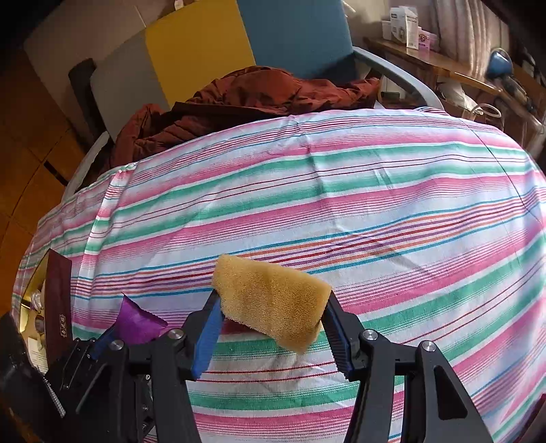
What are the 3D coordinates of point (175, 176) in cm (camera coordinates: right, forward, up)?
(-13.5, 26.4, 8.8)

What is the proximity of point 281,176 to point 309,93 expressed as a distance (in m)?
0.259

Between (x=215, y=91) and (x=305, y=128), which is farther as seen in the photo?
(x=215, y=91)

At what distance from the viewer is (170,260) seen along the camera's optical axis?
0.649 ft

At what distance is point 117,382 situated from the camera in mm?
45

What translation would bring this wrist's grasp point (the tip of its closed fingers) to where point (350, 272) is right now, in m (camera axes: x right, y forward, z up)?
(0.062, 0.031, 0.010)

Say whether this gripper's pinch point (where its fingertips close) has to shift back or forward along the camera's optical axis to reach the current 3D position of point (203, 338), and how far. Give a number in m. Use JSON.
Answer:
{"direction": "back", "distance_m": 0.051}

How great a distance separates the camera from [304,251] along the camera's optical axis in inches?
6.96

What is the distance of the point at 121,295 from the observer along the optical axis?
0.188 meters

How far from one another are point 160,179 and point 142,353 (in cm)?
27.1

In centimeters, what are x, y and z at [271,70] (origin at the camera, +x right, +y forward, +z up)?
(-0.2, 32.4, 34.3)

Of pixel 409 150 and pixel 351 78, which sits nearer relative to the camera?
pixel 409 150

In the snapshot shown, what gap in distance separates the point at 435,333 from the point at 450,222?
11.2cm

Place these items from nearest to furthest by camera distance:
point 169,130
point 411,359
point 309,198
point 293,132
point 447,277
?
1. point 411,359
2. point 447,277
3. point 309,198
4. point 293,132
5. point 169,130

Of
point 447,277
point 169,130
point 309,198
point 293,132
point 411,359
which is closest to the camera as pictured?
point 411,359

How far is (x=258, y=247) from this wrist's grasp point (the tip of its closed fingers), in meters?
0.066

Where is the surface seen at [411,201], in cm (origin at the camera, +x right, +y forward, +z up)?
(14.0, 17.6, 3.7)

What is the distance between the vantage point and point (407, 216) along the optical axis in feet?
0.557

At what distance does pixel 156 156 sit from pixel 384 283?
1.268ft

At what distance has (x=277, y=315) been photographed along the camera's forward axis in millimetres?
103

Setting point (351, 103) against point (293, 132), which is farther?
point (351, 103)

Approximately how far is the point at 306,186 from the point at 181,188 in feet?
0.512

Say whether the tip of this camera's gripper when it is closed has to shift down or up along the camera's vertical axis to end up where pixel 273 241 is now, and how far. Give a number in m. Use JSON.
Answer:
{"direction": "up", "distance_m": 0.034}

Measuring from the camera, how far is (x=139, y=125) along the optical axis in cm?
40.6

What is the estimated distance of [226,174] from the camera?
242 millimetres

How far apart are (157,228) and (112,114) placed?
36.25 inches

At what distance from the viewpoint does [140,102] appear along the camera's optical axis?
2.036ft
